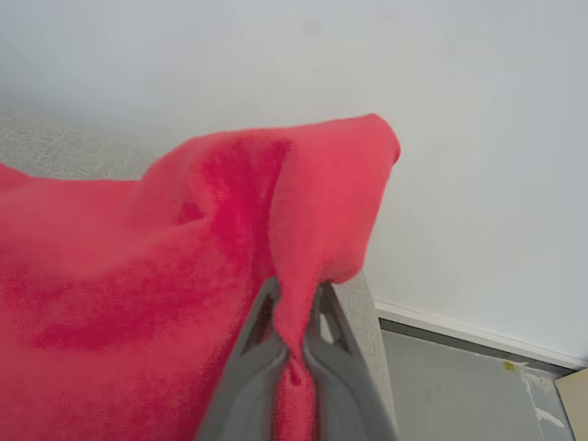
Prompt: If you measured straight from point (x=149, y=25) to point (x=267, y=89) with a ruler, what would you get, in inches? Roughly is fine. Answer in JSON.
Response: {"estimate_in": 4}

Prompt: Tell me the distance from the viewpoint to point (x=69, y=159). Answer in inches. Roughly is fine. Answer in JSON.
Response: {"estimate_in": 10}

Prompt: Which of the two, point (x=481, y=212) or point (x=17, y=17), is further from the camera? Answer in JSON.
Response: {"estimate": "point (x=481, y=212)"}

